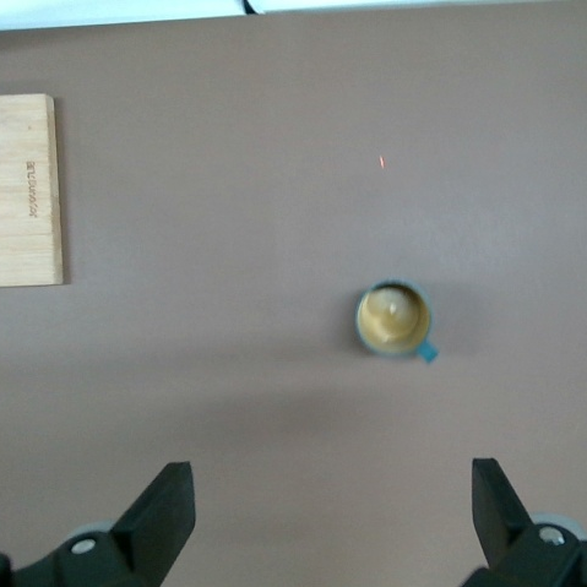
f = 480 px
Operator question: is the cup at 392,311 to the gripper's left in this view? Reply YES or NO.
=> NO
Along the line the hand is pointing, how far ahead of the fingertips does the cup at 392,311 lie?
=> Close to 42.9 cm.
